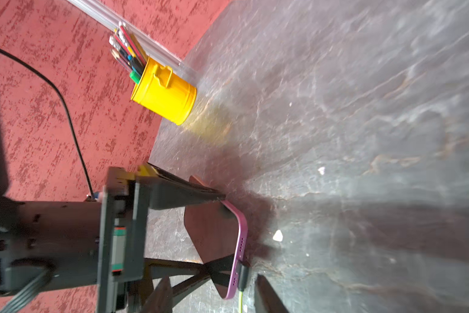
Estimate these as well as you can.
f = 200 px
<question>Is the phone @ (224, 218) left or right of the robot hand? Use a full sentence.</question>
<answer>With the gripper as reference, the phone @ (224, 218) sits to the right.</answer>
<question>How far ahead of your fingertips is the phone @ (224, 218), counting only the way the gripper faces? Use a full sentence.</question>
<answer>Only counting the approach direction, the phone @ (224, 218) is forward of the fingertip plane by 8.5 cm.</answer>
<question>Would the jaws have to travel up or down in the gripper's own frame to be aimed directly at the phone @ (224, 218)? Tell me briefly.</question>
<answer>It's down.</answer>
